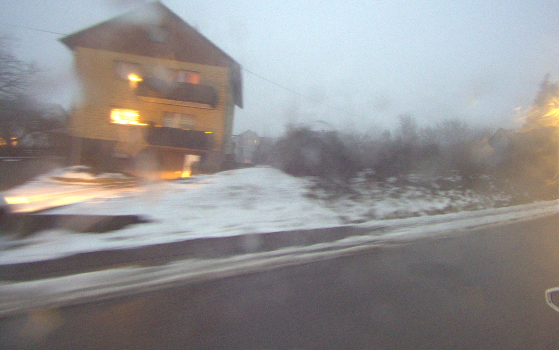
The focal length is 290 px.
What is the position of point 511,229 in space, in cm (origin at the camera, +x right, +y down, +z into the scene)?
(691, 152, 861)

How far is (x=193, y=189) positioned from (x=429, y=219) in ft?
24.4

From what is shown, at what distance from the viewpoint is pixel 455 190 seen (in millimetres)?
13981

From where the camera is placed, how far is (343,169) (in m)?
10.2

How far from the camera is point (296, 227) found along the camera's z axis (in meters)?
7.37

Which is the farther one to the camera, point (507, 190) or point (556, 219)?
point (507, 190)

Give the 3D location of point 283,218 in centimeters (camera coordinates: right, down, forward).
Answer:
(5, 107, 767)

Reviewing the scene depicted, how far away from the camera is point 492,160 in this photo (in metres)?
17.5

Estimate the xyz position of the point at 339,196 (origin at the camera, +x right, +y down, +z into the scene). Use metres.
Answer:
(1.92, 0.63, 9.60)

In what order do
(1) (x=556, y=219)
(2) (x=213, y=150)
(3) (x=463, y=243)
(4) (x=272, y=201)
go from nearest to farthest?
(3) (x=463, y=243)
(4) (x=272, y=201)
(1) (x=556, y=219)
(2) (x=213, y=150)

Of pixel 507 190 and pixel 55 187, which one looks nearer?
pixel 55 187

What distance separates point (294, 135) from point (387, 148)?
4757 mm

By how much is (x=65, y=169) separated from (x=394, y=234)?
14688mm

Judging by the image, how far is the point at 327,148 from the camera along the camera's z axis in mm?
10594

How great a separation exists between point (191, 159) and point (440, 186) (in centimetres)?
1249

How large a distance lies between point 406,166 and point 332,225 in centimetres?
680

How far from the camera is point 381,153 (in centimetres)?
1205

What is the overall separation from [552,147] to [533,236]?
2667 centimetres

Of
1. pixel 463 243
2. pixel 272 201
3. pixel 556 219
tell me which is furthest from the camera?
pixel 556 219

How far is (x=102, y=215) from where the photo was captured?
19.2 ft

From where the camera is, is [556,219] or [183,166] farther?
[183,166]

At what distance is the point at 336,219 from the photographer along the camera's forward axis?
849cm

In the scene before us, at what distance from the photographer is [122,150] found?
18.8 metres
